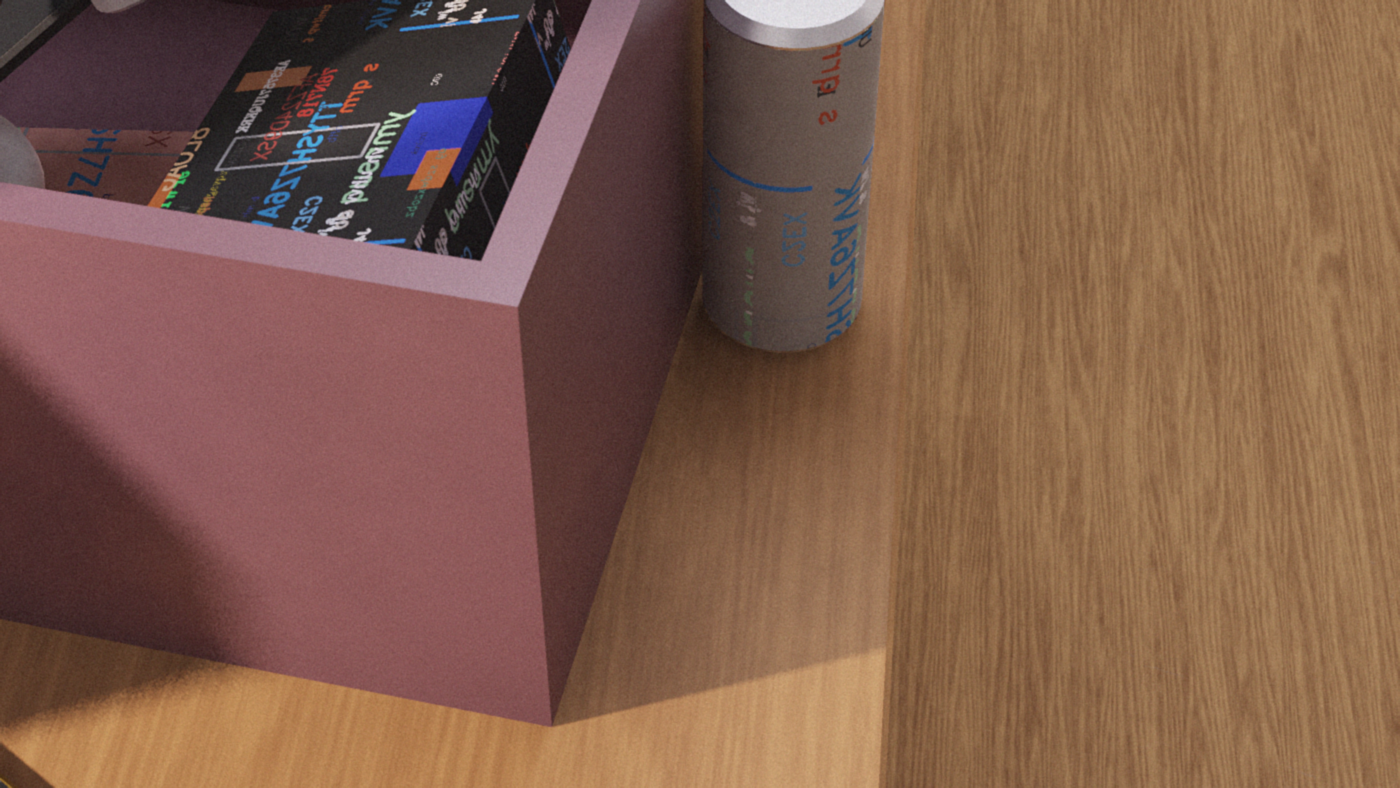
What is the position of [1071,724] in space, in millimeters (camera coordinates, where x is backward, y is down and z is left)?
(-1535, 222, -250)

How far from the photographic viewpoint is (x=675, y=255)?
2.354ft

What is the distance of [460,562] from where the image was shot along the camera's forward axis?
1.971 ft

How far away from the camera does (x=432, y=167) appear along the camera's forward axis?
2.084ft

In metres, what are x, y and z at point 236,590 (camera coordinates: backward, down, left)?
(-0.635, 0.055, 0.129)

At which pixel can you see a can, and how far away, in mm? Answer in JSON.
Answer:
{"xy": [787, 166], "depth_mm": 682}

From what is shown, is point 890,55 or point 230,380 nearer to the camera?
point 230,380

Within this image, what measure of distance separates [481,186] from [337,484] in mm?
108

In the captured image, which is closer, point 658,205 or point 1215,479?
point 658,205

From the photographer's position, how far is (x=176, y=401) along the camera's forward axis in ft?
1.90

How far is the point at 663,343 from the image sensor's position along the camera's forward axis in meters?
0.72

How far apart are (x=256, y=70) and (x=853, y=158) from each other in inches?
7.35

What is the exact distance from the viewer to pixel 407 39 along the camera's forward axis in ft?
2.28

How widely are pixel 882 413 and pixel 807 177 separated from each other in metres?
0.09

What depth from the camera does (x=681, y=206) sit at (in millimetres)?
713

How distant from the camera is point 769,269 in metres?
0.71

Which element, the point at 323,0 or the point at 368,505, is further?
the point at 323,0

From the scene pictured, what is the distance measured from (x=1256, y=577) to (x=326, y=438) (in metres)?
1.16
